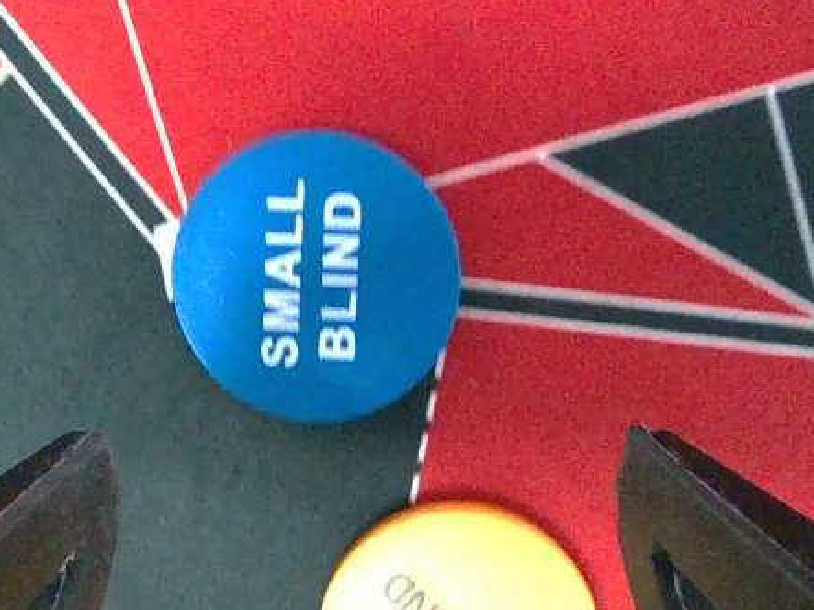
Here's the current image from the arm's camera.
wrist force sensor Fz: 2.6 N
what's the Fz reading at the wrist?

2.6 N

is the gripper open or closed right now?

The gripper is open, with its two fingers well apart.

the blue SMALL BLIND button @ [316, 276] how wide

Roughly 48 millimetres

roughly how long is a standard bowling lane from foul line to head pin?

It's 60 feet, or about 18.3 metres.

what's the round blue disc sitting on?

It's lying on a flat surface patterned in red and dark green-black with white lines.

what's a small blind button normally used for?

It marks the poker player who has to post the small blind bet.

